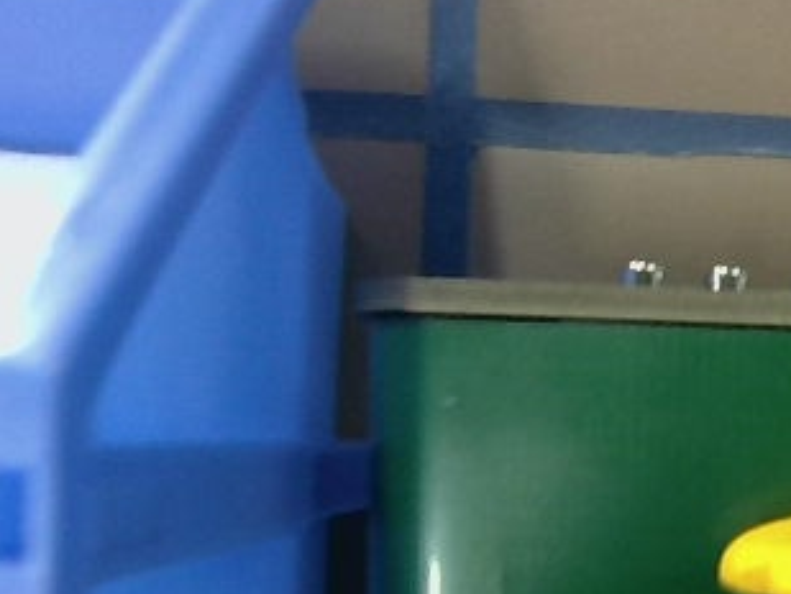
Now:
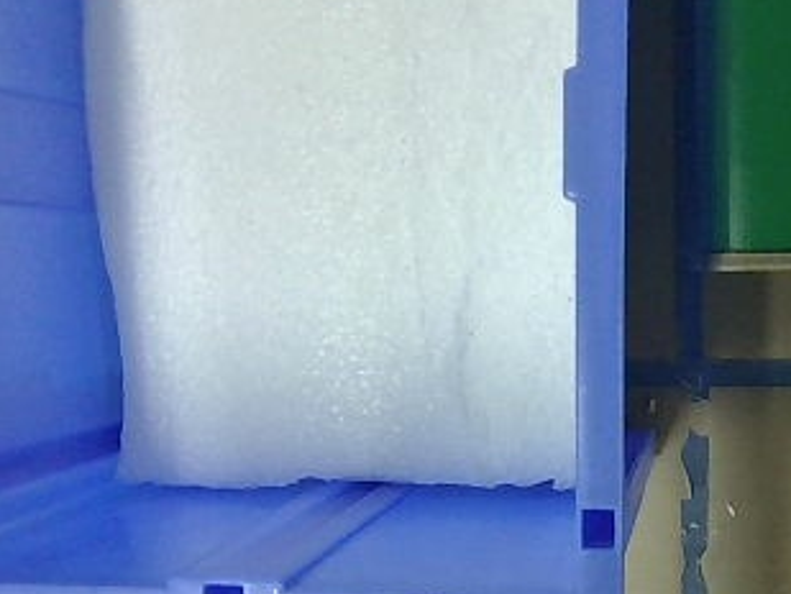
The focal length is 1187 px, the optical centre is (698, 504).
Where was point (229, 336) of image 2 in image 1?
out of view
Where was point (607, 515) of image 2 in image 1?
out of view
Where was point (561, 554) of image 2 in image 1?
out of view
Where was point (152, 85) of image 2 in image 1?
out of view
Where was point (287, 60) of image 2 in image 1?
out of view
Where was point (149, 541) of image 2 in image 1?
out of view
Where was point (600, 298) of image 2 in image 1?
out of view
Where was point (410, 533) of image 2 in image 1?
out of view
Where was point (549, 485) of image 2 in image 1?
out of view
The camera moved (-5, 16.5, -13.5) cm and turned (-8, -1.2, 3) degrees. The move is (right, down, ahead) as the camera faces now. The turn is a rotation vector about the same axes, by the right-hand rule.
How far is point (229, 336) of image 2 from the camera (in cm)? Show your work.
Same point in image 1: out of view, so can't triangulate
Depth by eye ≈ 39.3 cm
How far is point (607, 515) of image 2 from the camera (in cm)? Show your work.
Same point in image 1: out of view, so can't triangulate
Depth by eye ≈ 29.9 cm
